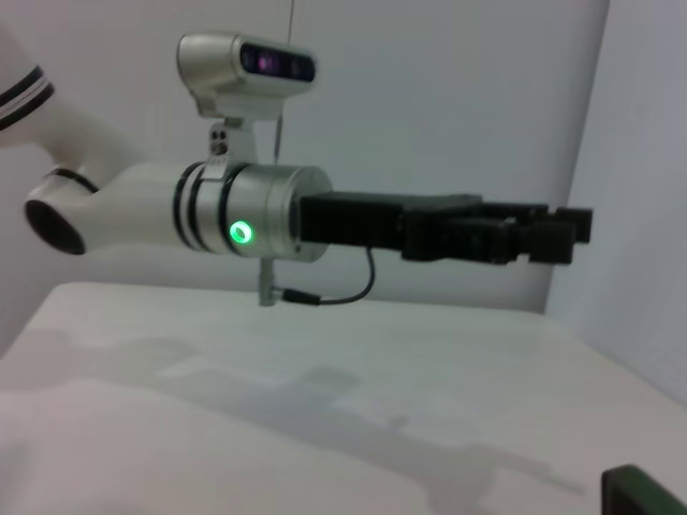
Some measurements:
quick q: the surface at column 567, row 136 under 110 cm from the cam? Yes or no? Yes
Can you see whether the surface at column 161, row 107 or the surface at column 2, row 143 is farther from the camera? The surface at column 161, row 107
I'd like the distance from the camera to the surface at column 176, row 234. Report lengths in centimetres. Approximately 37.9 cm
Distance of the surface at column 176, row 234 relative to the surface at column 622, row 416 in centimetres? Approximately 43.0 cm
